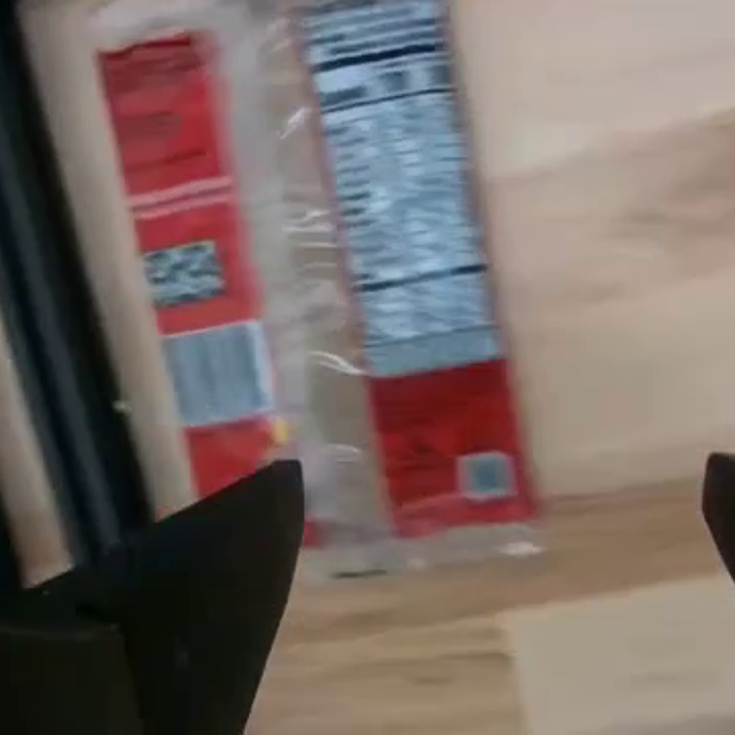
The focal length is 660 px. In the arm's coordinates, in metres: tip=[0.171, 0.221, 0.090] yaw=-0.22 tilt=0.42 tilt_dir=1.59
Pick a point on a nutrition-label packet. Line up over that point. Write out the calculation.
Nutrition-label packet: at (378, 52)
Where the gripper would land: (506, 458)
Offset right in the picture: about -0.035 m
Offset up in the picture: about 0.113 m
Picture right, in the arm's axes = (cos(yaw), sin(yaw)) = (cos(-0.22), sin(-0.22)) = (0.976, -0.218)
Picture up, in the arm's axes = (-sin(yaw), cos(yaw)) = (0.218, 0.976)
Move = offset right * picture right + offset up * picture up = -0.035 * (0.976, -0.218) + 0.113 * (0.218, 0.976) = (-0.010, 0.118) m
New position = tip + move = (0.171, 0.221) + (-0.010, 0.118) = (0.161, 0.339) m
Length of the move = sqrt((-0.010)^2 + 0.118^2) = 0.118 m
Lined up before the move (within 0.02 m)? 0.118 >= 0.02, so no
